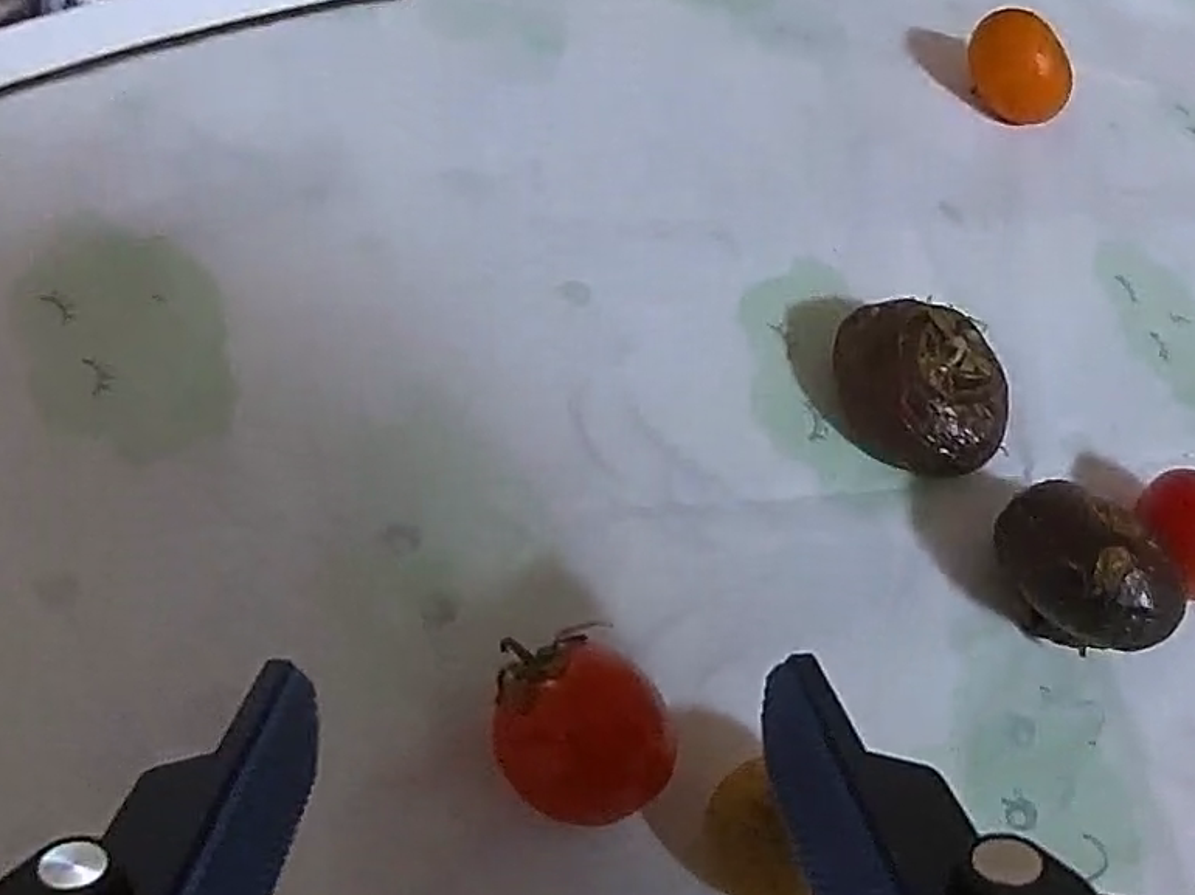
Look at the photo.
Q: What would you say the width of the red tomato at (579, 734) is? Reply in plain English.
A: Best guess: 2.5 cm.
